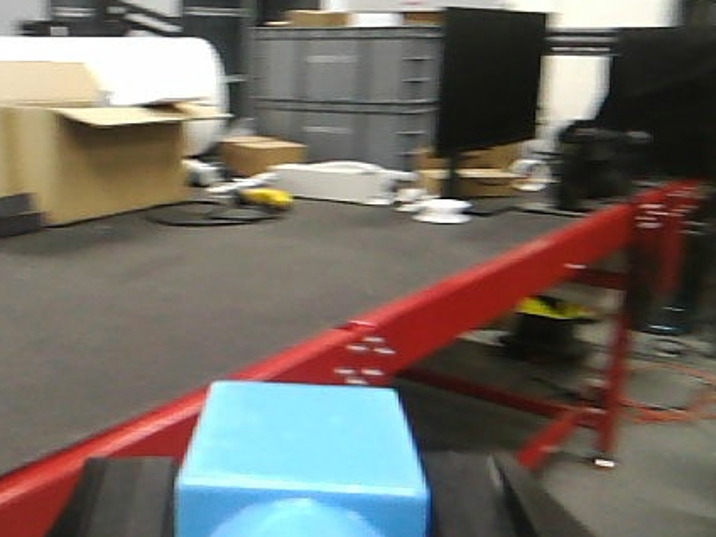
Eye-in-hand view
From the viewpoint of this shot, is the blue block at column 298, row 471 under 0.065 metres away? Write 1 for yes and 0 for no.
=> 0
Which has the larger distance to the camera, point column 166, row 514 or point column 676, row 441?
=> Point column 676, row 441.
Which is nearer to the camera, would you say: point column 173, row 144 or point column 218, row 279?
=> Point column 218, row 279.
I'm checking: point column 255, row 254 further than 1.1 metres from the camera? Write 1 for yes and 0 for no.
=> 1
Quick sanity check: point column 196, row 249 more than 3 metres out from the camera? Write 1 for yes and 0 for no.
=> 0
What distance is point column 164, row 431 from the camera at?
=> Roughly 0.87 metres.
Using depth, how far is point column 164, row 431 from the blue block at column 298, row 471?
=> Roughly 0.81 metres.
